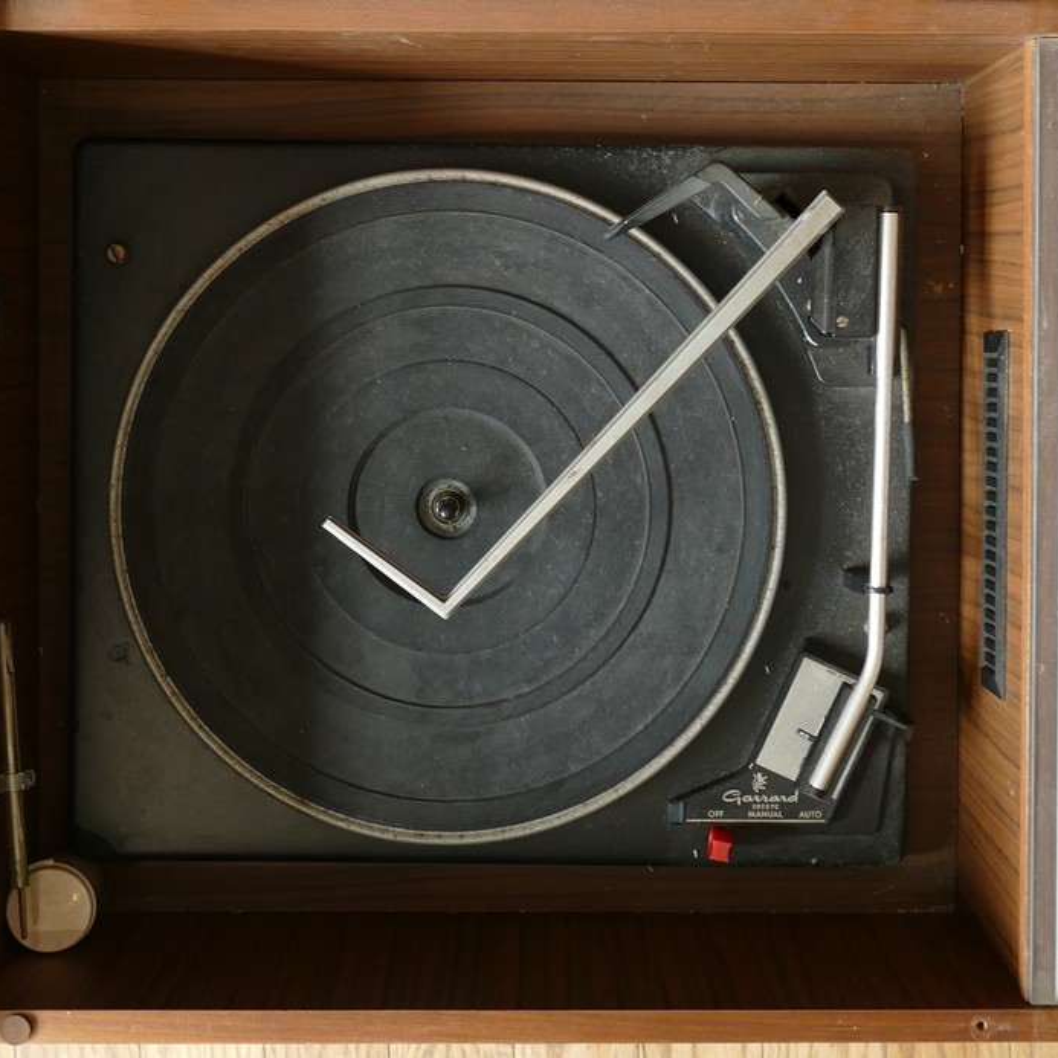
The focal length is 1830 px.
What's the distance from my viewpoint to the turntable platter?
Answer: 74.2 cm
What's the distance between the turntable platter at 431,472 and the spot at 570,693?
Answer: 10.6 cm
Find the distance between the spot at 125,284 and the spot at 420,562.
Answer: 16.4 cm
What distance separates the spot at 690,867 from the camera?
Answer: 75.9 cm
What's the camera depth reading for the spot at 570,693?
Answer: 74.4 cm
Say the depth of the spot at 420,562.
Answer: 74.1 cm
